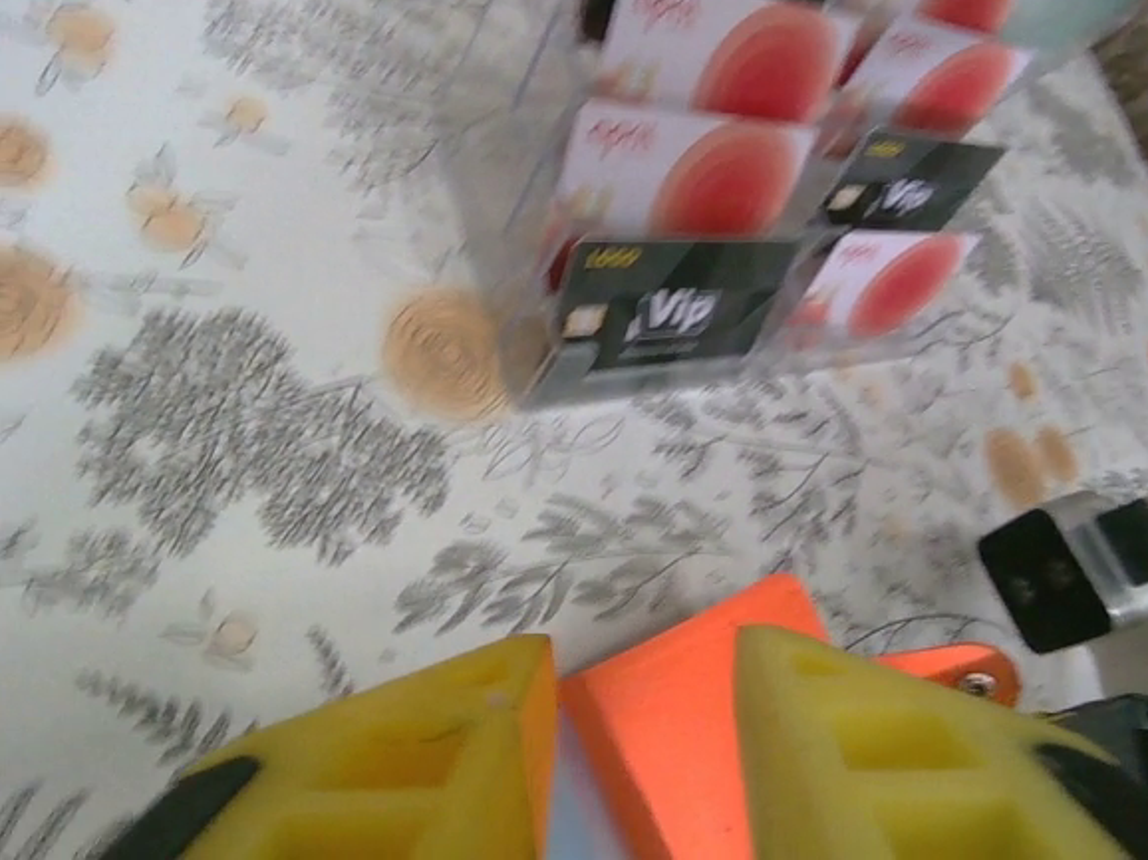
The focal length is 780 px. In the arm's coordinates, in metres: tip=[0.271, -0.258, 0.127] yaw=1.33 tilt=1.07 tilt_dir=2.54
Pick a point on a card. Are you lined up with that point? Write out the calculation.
Card: at (694, 44)
Where the gripper would land, going straight down: (387, 736)
Error right in the picture ≈ 0.032 m
Error up in the picture ≈ 0.162 m
Picture right, in the arm's axes = (cos(yaw), sin(yaw)) = (cos(1.33), sin(1.33)) = (0.238, 0.971)
Picture up, in the arm's axes = (-sin(yaw), cos(yaw)) = (-0.971, 0.238)
Move = error right · picture right + error up · picture up = 0.032 · (0.238, 0.971) + 0.162 · (-0.971, 0.238) = (-0.150, 0.070) m
Target = tip + move = (0.271, -0.258) + (-0.150, 0.070) = (0.121, -0.188) m
Distance to move = √((-0.150)² + 0.070²) = 0.166 m
Lined up (within 0.02 m)? 0.166 ≥ 0.02, so no
